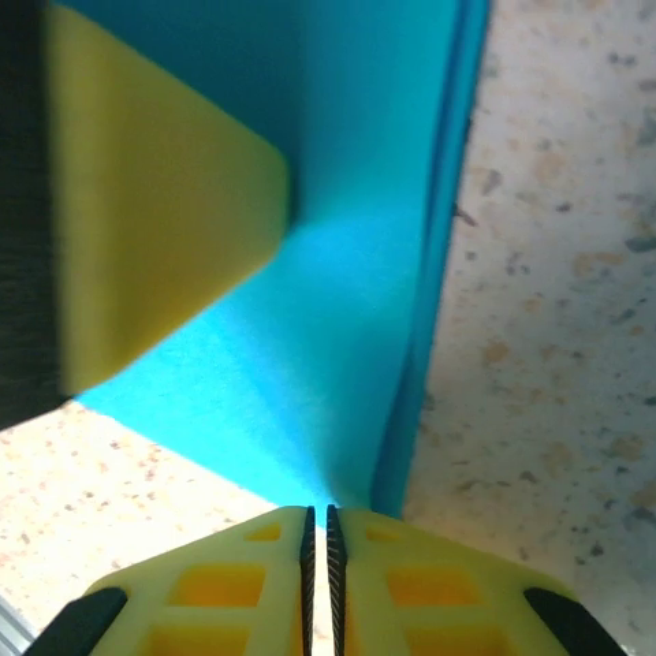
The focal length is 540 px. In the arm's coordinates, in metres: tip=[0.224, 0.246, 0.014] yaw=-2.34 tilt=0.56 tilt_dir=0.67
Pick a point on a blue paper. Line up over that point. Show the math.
Blue paper: pixel (289, 388)
Spot straight below the gripper: (344, 505)
Gap right in the image: about -0.011 m
Gap up in the image: about 0.021 m
Image right, in the arm's axes = (cos(yaw), sin(yaw)) = (cos(-2.34), sin(-2.34)) = (-0.696, -0.718)
Image up, in the arm's axes = (-sin(yaw), cos(yaw)) = (0.718, -0.696)
Move = gap right * image right + gap up * image up = -0.011 * (-0.696, -0.718) + 0.021 * (0.718, -0.696) = (0.023, -0.007) m
Target = tip + move = (0.224, 0.246) + (0.023, -0.007) = (0.247, 0.239) m
Length of the move = sqrt(0.023^2 + (-0.007)^2) = 0.024 m
Already lined up (within 0.02 m)? 0.024 >= 0.02, so no
